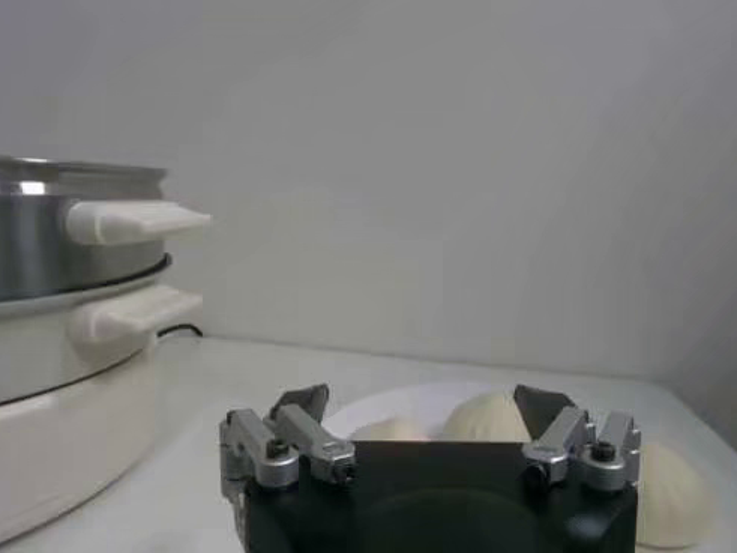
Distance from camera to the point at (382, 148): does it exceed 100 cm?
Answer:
no
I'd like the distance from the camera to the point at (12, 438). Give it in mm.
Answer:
Looks like 274 mm.
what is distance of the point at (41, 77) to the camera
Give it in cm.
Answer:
That's 65.7 cm.
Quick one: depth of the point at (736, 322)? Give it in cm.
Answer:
Roughly 55.9 cm.
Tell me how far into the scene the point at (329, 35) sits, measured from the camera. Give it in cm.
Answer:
Looks like 58.4 cm.
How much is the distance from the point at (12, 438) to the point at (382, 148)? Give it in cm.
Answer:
44.9 cm
